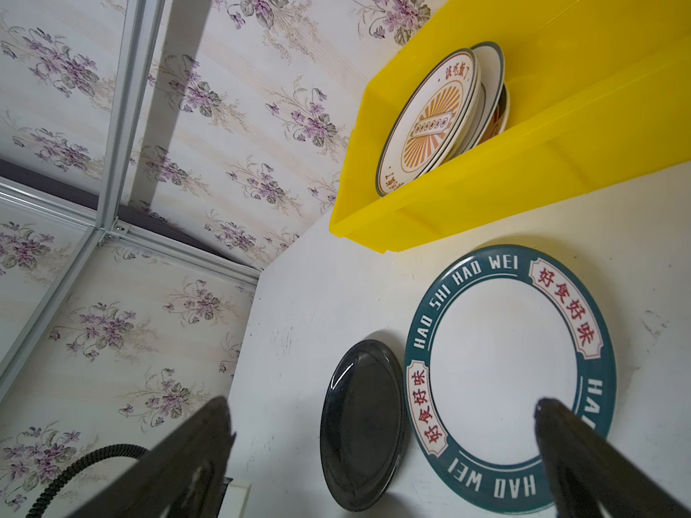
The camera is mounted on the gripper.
For the TCP to aim directly at the yellow plastic bin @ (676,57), the required in-plane correction is 139 millimetres right and 90 millimetres up.
Measured from the camera, the yellow plastic bin is 145 millimetres away.
